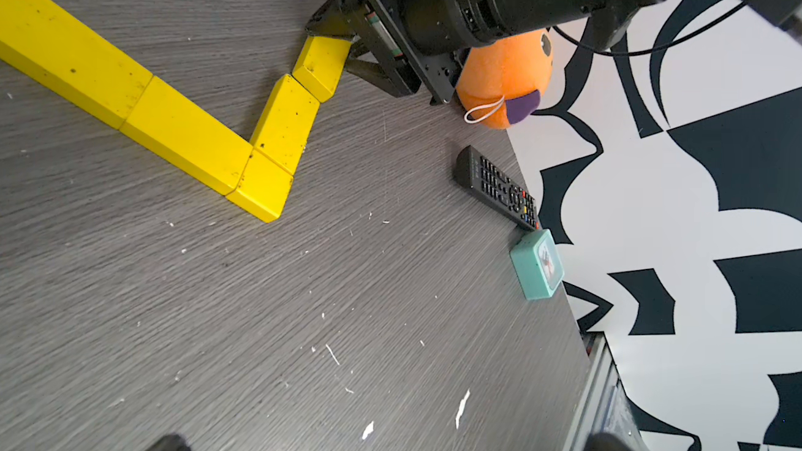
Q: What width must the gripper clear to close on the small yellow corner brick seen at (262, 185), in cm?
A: Somewhere near 2.9 centimeters.
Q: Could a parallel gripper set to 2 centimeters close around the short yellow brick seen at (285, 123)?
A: No.
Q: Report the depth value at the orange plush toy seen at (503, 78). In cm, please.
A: The orange plush toy seen at (503, 78) sits about 38.3 centimeters away.
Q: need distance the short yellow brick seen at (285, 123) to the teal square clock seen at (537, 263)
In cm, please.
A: They're about 32.4 centimeters apart.
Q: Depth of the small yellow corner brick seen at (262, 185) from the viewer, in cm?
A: Somewhere near 24.3 centimeters.
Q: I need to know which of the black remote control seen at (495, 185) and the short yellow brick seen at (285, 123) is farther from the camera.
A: The farther one is the black remote control.
